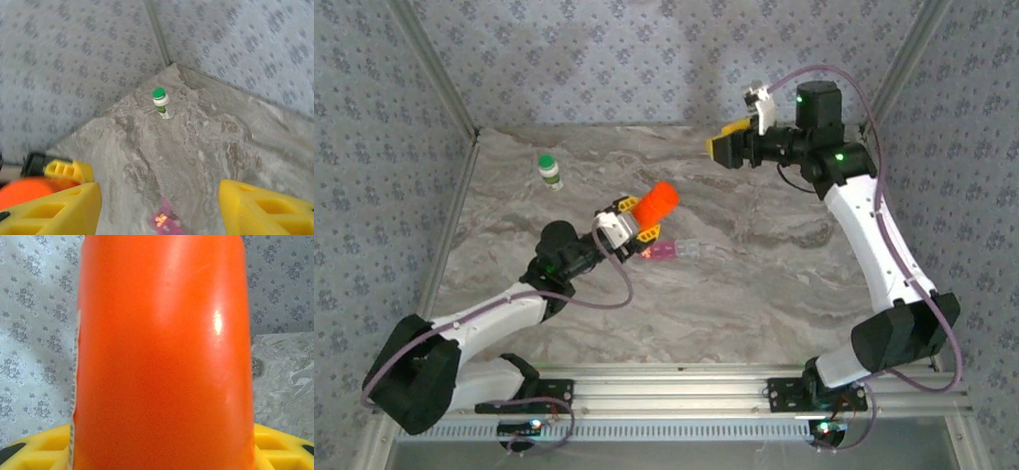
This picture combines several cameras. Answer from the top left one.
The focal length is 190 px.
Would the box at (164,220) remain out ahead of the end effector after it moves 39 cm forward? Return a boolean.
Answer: False
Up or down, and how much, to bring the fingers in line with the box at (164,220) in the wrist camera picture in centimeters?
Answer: Down by 31.1 cm.
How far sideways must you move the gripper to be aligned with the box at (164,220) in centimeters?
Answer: Right by 1.4 cm.
